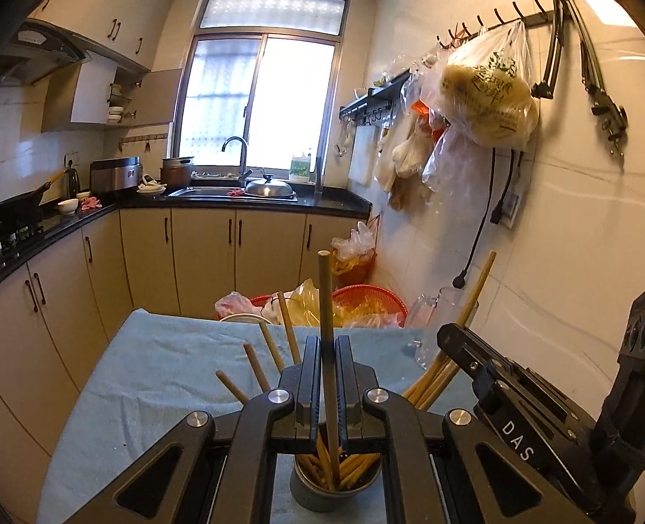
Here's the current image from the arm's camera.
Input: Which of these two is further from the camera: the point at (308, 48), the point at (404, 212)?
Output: the point at (308, 48)
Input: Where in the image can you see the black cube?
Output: not in view
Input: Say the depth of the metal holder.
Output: 166 mm
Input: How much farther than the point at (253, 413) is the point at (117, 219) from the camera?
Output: 1065 mm
